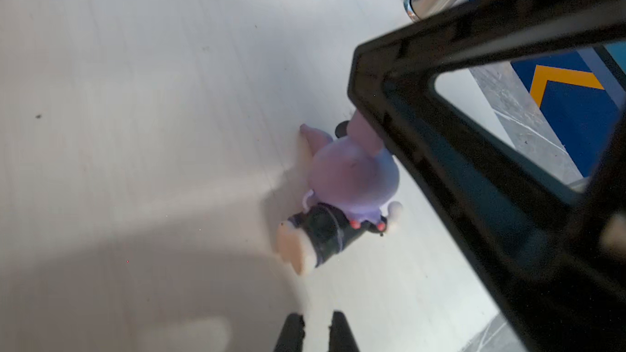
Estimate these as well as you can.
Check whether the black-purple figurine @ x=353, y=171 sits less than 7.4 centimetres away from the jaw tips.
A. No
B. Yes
B. Yes
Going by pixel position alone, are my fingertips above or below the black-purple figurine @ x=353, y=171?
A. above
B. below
B. below
